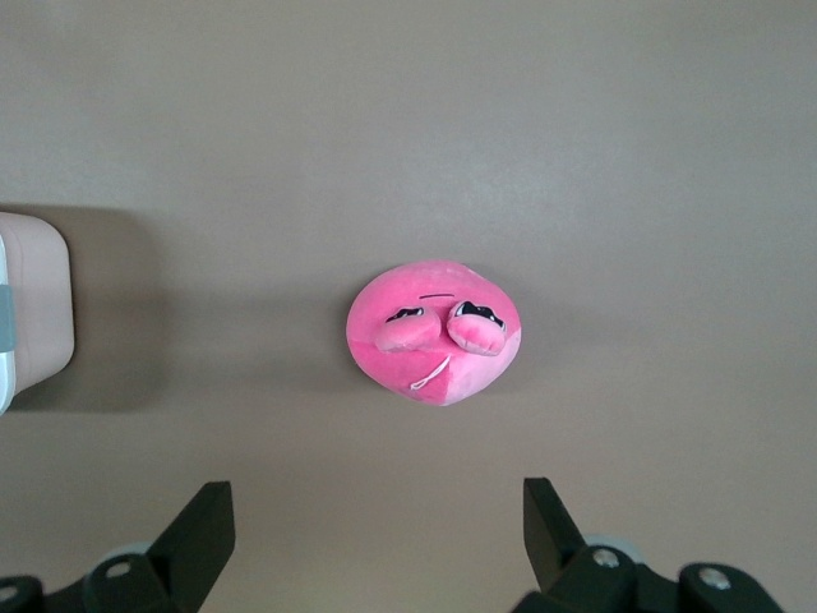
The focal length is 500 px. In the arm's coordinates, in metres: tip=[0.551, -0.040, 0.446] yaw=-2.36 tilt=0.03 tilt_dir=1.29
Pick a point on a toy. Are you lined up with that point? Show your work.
Toy: pixel (432, 328)
Spot straight below the gripper: (404, 337)
Error right in the image: about 0.024 m
Error up in the image: about 0.007 m
Image right, in the arm's axes = (cos(yaw), sin(yaw)) = (cos(-2.36), sin(-2.36)) = (-0.710, -0.704)
Image up, in the arm's axes = (-sin(yaw), cos(yaw)) = (0.704, -0.710)
Move = error right * image right + error up * image up = 0.024 * (-0.710, -0.704) + 0.007 * (0.704, -0.710) = (-0.012, -0.022) m
Goal = tip + move = (0.551, -0.040) + (-0.012, -0.022) = (0.539, -0.062) m
Distance to move = sqrt((-0.012)^2 + (-0.022)^2) = 0.025 m
Lined up (within 0.02 m)? 0.025 >= 0.02, so no
